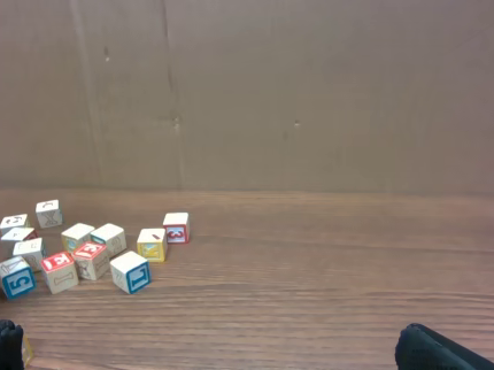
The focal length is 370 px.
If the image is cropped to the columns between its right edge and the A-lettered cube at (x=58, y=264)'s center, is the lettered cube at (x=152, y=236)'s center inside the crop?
Yes
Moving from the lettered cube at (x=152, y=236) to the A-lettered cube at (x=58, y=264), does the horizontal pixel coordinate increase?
No
